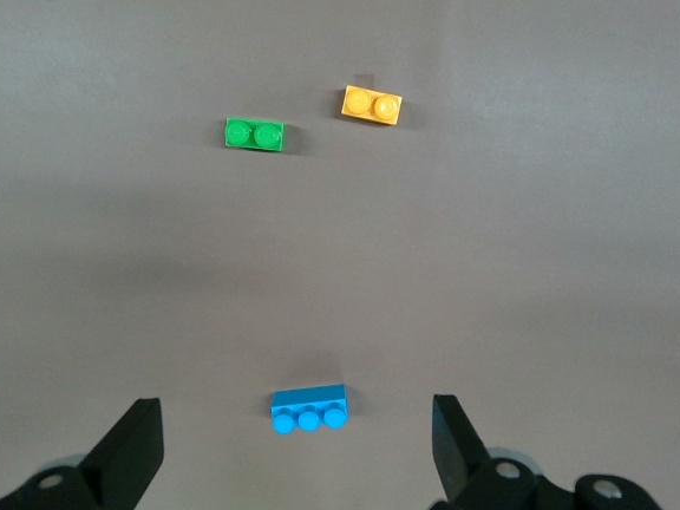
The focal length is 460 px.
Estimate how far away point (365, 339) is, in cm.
59.3
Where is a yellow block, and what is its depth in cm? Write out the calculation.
Location: (363, 103)
Edge pixels: (343, 99), (399, 111)
Size in the image = sqrt((399 - 343)^2 + (111 - 99)^2) = 57 px
Actual size: about 6.2 cm
Distance = focal length * actual size / size in the image = 460 * 6.2 / 57 = 50.0 cm
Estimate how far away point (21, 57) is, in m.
0.53
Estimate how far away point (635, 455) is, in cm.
62.7
